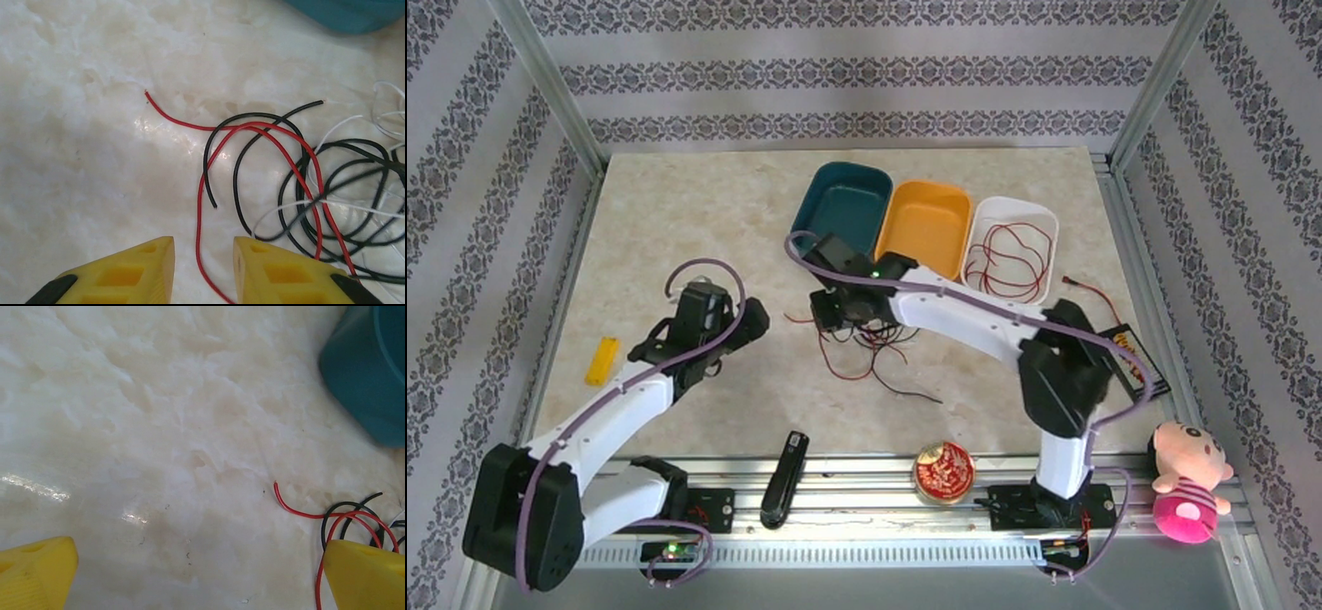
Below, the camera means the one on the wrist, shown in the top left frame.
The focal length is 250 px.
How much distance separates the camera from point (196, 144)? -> 0.205m
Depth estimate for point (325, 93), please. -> 0.187m
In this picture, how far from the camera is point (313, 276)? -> 0.063m
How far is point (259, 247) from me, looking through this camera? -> 0.079m
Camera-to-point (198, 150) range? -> 0.205m
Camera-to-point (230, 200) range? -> 0.200m
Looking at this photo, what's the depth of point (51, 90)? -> 0.230m
